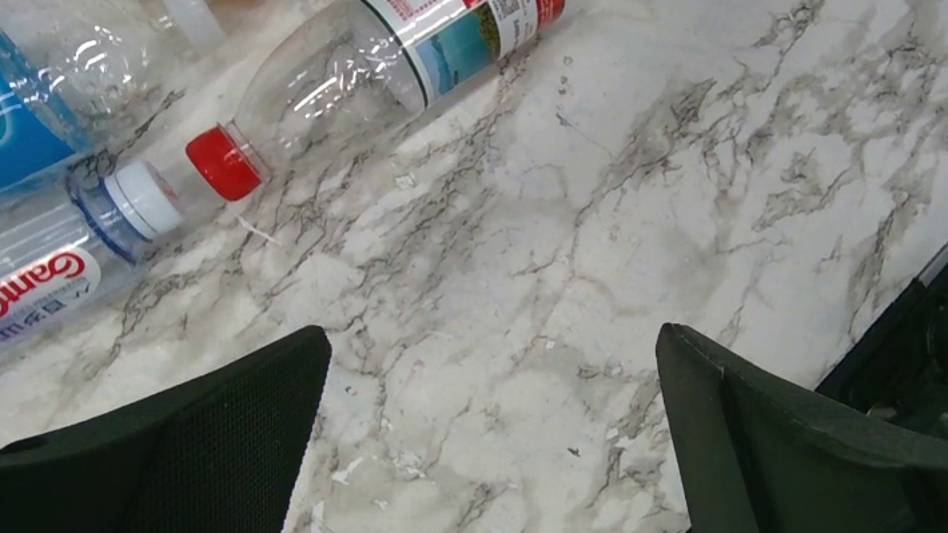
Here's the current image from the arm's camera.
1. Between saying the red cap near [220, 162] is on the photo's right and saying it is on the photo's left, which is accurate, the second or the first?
the second
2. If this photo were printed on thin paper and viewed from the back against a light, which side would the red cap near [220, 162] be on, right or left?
right
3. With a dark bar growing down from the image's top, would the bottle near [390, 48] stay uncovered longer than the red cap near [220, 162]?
no
